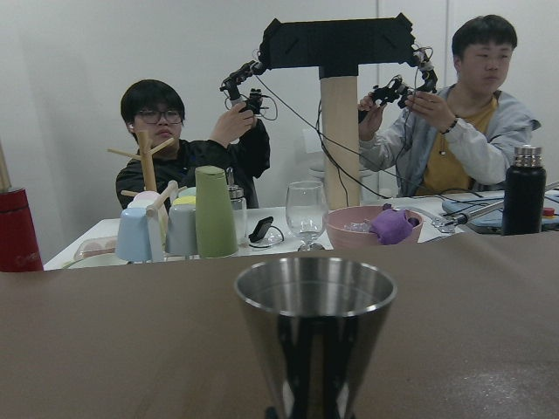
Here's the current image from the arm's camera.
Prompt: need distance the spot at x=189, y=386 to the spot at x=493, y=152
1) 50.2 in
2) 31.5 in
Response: 1

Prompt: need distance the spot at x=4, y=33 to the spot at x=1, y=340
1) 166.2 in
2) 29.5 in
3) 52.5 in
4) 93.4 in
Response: 4

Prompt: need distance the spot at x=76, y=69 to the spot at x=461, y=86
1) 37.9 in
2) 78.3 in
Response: 2

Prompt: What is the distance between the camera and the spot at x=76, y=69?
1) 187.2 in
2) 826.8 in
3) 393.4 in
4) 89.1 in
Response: 4

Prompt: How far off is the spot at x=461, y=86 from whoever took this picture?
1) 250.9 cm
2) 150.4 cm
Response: 2

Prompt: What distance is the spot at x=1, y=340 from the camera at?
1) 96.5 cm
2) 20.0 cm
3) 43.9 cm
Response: 3

